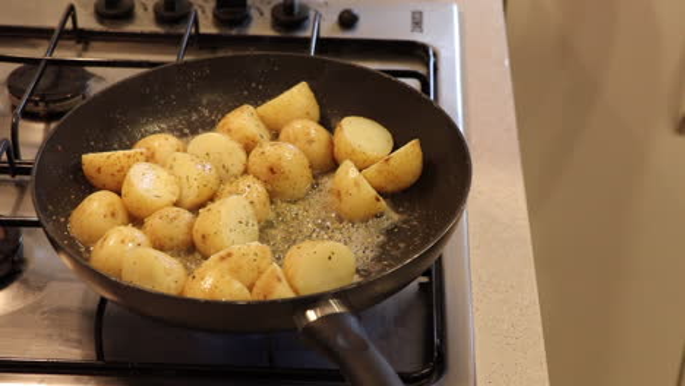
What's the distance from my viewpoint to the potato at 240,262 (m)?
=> 0.853
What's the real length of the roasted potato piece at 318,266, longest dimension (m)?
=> 0.047
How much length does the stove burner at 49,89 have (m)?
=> 0.067
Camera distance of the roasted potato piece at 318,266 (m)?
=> 0.840
